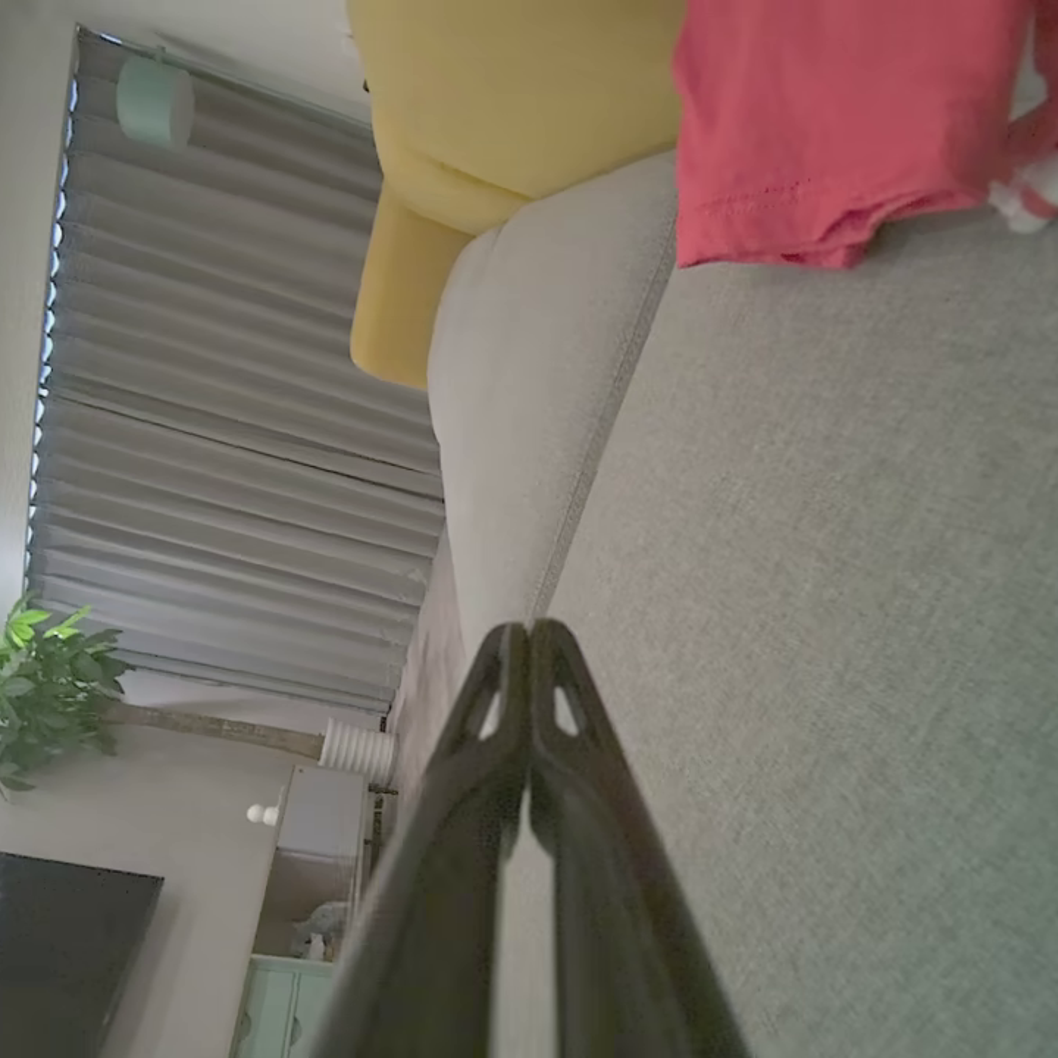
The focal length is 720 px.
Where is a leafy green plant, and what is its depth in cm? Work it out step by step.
Location: (36, 692)
Opposite edges: (20, 791), (54, 615)
Size in pixels = sqrt((54 - 20)^2 + (791 - 615)^2) = 179 px
True size: about 77.6 cm
Distance from the camera = focal length * true size / size in pixels = 720 * 77.6 / 179 = 312.1 cm
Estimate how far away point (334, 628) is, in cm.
411.3
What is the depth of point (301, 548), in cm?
390.6
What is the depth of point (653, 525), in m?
0.299
